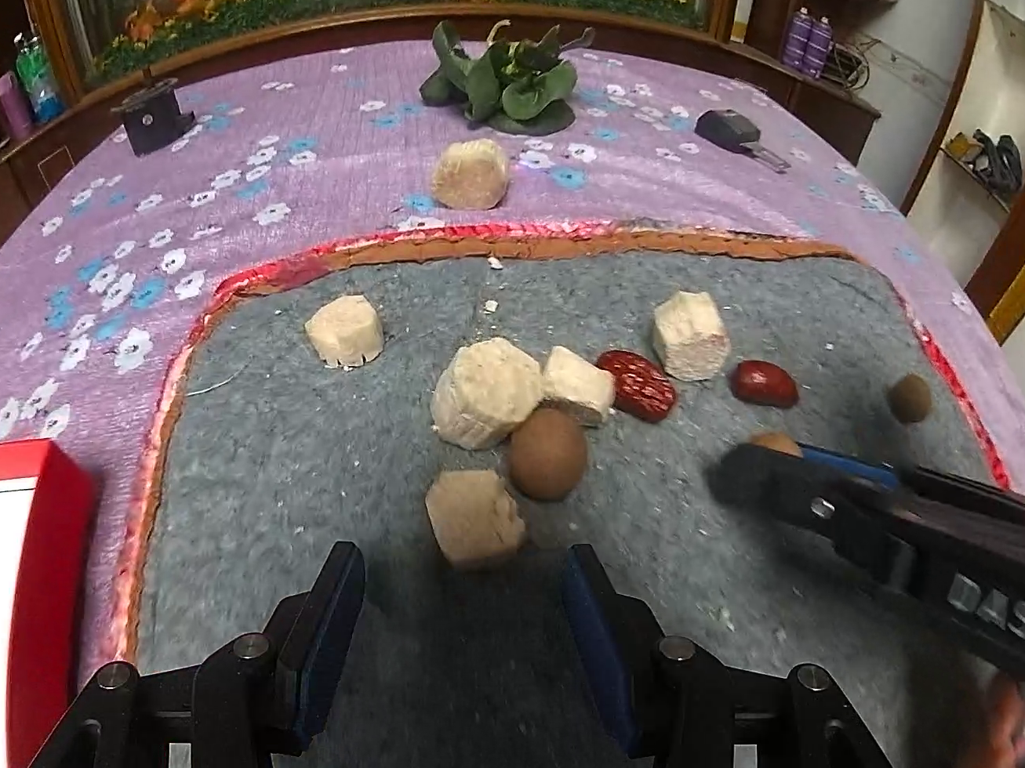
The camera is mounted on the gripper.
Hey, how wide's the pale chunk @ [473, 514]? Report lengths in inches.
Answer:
0.9 inches
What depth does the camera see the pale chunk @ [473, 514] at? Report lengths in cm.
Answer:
12.3 centimeters
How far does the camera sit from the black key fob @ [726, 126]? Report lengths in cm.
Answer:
29.2 centimeters
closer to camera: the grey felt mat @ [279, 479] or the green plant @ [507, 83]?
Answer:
the grey felt mat
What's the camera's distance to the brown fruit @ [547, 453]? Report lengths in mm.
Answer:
131 millimeters
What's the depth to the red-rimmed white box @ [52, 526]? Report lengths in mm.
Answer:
113 millimeters
